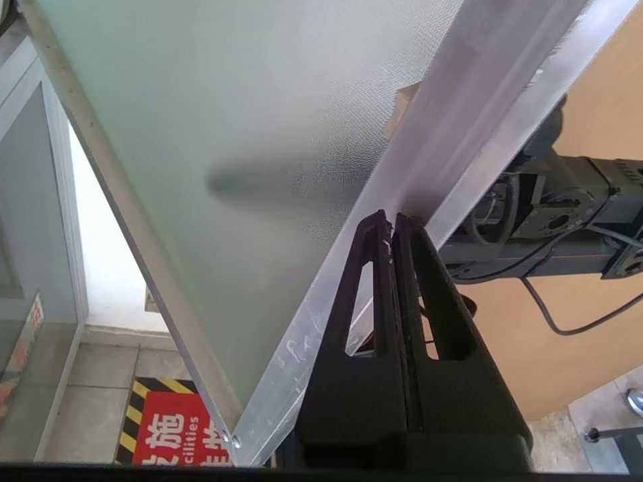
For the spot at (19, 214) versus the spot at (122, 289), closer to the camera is the spot at (19, 214).
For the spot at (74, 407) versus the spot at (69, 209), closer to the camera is the spot at (69, 209).
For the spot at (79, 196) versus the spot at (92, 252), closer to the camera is the spot at (79, 196).
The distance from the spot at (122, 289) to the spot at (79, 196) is 38.8cm.
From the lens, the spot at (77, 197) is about 85.2cm away.
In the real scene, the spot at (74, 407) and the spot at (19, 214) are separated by 84.5cm, point to point.
